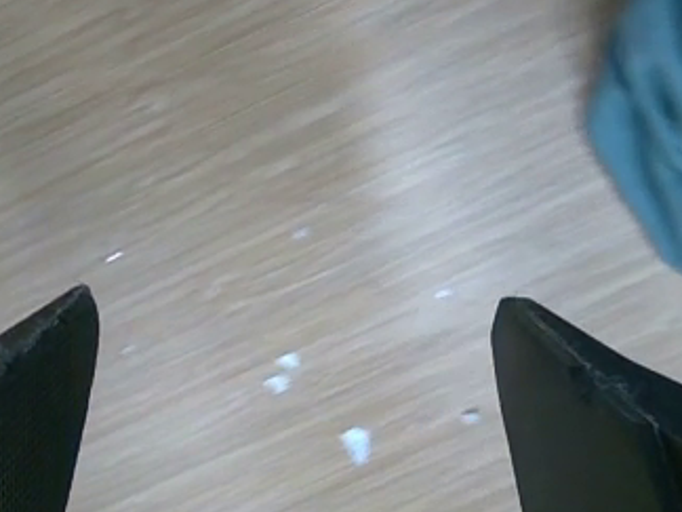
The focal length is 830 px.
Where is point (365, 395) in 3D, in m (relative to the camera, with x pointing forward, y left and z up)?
(0.333, -0.009, -0.055)

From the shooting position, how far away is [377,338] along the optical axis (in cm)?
32.7

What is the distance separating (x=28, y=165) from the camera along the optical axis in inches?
11.89

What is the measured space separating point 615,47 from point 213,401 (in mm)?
202

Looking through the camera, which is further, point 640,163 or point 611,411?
point 640,163

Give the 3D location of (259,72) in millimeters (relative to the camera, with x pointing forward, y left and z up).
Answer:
(298, 30, 67)

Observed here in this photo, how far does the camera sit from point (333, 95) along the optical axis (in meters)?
0.302

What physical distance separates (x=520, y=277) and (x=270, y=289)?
0.097m

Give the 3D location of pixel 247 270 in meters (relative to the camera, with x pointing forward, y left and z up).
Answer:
(0.317, 0.036, -0.005)

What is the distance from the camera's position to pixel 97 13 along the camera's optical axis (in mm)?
289

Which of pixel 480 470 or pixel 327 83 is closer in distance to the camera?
pixel 327 83

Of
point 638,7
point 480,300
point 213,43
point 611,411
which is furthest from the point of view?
point 480,300

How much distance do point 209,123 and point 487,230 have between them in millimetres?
113

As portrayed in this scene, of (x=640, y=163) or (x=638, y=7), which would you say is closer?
(x=638, y=7)

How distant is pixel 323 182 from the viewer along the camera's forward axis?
0.310m

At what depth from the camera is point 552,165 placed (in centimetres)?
31.3

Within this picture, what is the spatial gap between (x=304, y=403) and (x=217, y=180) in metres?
0.095

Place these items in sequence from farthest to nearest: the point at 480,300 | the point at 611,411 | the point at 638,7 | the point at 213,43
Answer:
1. the point at 480,300
2. the point at 213,43
3. the point at 638,7
4. the point at 611,411

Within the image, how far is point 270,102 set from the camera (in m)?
0.301

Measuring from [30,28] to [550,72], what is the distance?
19.0 cm

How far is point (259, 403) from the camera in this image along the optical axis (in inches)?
13.05

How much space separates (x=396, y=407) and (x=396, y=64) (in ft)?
0.443

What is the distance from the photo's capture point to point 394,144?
308mm
